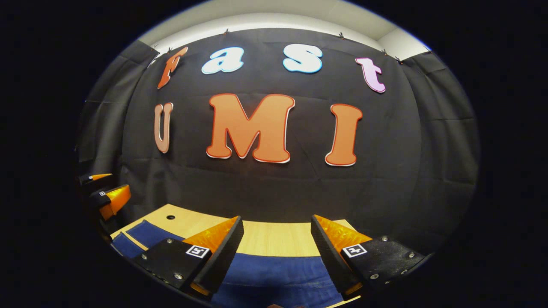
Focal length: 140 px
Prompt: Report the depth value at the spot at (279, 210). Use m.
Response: 0.604 m.

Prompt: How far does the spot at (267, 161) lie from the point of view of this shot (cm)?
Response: 56.0 cm.

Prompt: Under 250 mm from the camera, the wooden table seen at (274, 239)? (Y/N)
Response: N.

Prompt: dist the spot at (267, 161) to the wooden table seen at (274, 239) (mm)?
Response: 384 mm.

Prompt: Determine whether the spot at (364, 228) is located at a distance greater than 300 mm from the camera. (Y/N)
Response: Y.

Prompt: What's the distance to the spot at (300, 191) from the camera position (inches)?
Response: 23.1 in.

